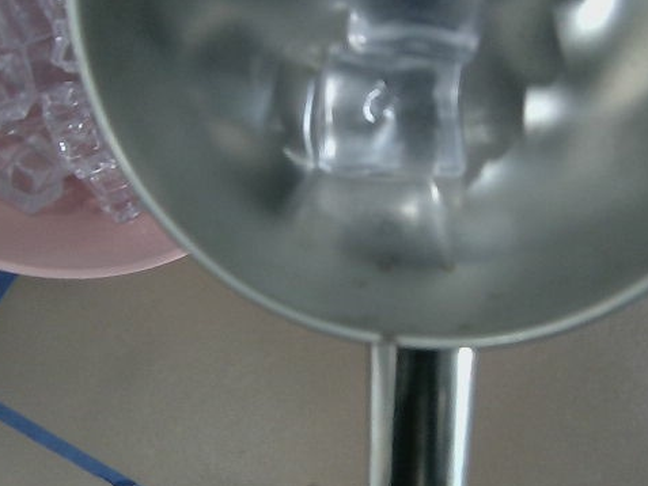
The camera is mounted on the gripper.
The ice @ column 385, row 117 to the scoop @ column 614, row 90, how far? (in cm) approx. 4.4 cm
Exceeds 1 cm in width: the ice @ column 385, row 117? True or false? true
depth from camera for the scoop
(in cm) approx. 11.9 cm
